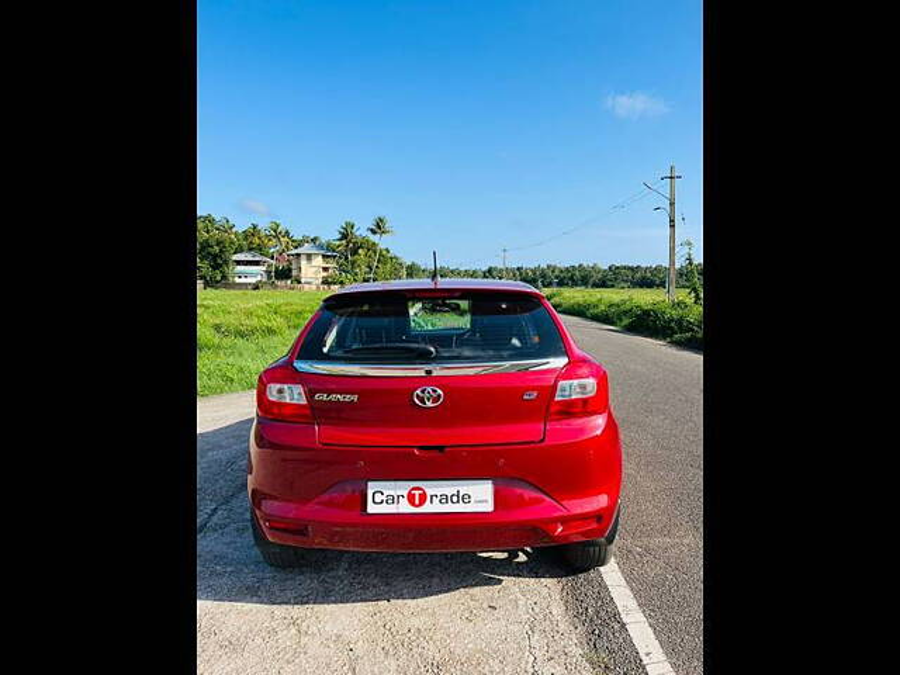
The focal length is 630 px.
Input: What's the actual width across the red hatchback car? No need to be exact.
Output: 1.7 metres.
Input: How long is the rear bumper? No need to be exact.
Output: 1.7 metres.
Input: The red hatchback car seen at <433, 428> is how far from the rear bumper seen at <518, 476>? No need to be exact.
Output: 0.5 metres.
